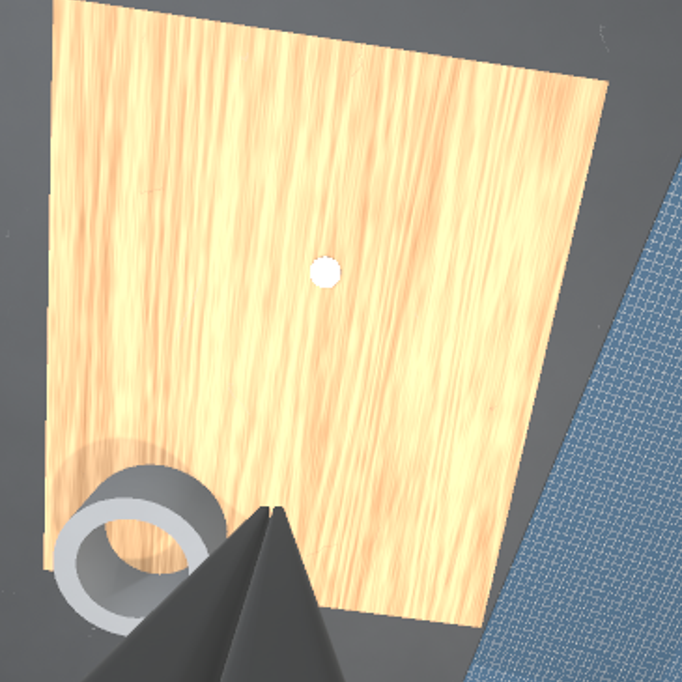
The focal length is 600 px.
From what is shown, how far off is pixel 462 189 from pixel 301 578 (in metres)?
0.33

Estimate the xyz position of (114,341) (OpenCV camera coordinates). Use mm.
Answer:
(-155, 0, 413)

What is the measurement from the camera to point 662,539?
4.875 ft

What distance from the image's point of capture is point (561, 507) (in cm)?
147.3

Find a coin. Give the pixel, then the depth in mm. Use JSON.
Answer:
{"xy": [326, 271], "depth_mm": 394}

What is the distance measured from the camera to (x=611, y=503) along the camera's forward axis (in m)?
1.47

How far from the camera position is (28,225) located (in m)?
0.40

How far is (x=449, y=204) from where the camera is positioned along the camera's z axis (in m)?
0.38

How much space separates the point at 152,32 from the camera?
0.36m

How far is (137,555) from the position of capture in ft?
1.49

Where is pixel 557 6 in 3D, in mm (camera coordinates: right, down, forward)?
(129, -199, 353)

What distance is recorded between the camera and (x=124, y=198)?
38.9 centimetres
